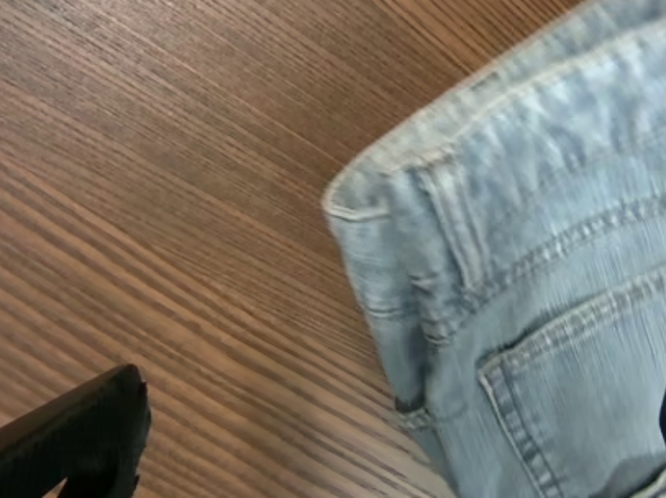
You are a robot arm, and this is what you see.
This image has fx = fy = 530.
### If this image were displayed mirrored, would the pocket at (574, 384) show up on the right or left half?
left

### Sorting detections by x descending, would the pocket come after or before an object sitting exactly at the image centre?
before

